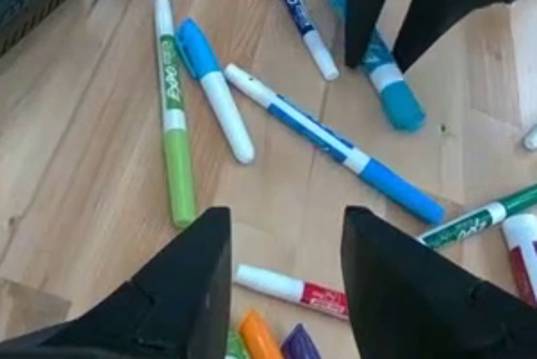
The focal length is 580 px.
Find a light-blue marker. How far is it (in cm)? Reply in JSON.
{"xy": [379, 175], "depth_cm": 29.9}
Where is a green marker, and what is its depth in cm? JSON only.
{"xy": [473, 222], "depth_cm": 30.1}
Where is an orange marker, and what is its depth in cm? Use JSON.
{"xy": [263, 347], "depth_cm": 23.2}
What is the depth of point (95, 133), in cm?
27.4
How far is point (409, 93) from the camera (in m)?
0.329
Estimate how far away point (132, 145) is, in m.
0.276
